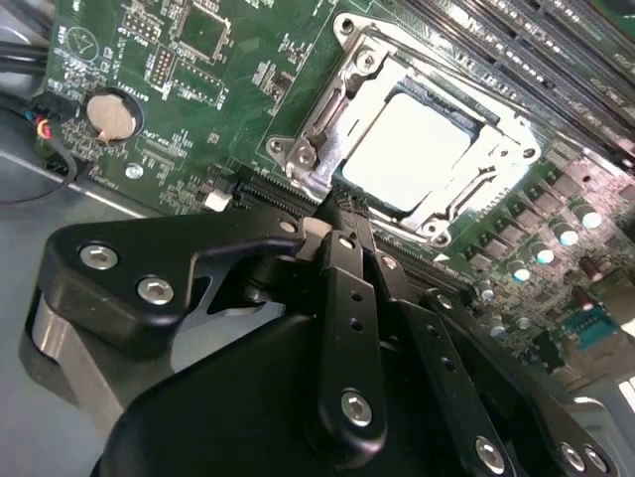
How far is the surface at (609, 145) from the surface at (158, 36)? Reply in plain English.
~18.8 cm
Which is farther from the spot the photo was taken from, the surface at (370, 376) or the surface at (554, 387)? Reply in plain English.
It would be the surface at (554, 387).
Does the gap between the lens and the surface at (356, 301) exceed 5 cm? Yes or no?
yes
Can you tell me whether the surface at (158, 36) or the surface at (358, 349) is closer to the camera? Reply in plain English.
The closer one is the surface at (358, 349).
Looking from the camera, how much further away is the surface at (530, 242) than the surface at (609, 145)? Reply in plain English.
The surface at (530, 242) is farther by 3.4 cm.
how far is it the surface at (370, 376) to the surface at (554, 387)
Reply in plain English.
My estimate is 21.3 cm.
